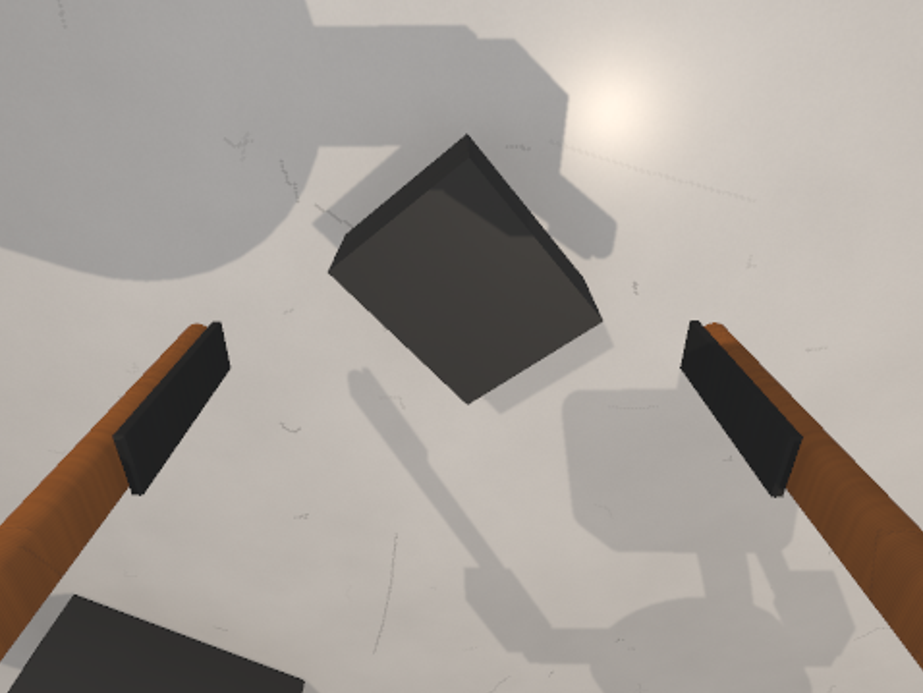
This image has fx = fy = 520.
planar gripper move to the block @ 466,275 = 0.2cm to the right / 0.7cm up
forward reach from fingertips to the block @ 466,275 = 1.6cm
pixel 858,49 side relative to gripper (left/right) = right
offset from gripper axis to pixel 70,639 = 13.5cm to the left / 14.3cm down
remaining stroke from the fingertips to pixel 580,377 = 3.8cm
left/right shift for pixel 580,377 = 3.5cm to the right
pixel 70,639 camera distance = 18.4cm
